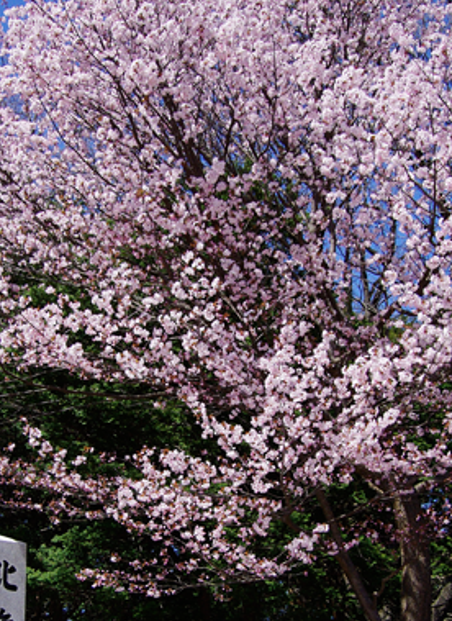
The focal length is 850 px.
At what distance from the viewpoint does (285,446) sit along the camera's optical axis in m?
6.12

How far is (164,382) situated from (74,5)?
3088 mm

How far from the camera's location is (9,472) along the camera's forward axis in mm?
8048

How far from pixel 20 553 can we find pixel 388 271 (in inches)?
126

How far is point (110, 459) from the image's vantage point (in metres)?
9.39

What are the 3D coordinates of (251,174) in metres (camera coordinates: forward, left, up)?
(6.93, -0.20, 1.06)

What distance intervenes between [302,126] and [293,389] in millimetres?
2192

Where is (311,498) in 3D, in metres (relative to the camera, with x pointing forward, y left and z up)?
(7.35, -0.76, -1.65)

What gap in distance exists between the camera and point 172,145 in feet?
23.8

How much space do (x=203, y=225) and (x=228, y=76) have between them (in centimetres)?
115

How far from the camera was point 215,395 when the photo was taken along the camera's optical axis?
22.6ft

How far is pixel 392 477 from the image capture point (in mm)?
6271

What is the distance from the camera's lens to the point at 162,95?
7.00 metres

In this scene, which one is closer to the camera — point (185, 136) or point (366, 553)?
point (185, 136)

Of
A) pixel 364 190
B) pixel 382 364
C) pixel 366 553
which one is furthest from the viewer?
pixel 366 553

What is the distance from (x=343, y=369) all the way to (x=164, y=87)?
2.67m

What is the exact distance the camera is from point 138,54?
6.90 meters

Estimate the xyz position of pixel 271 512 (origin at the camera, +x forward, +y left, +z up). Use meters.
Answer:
(6.41, -0.35, -1.54)

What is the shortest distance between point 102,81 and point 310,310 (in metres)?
2.53

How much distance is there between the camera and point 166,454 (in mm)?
6680

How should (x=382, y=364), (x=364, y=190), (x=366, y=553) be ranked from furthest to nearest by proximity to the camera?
(x=366, y=553) > (x=364, y=190) > (x=382, y=364)

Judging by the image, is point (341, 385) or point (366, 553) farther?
point (366, 553)

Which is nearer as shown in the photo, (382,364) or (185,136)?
(382,364)
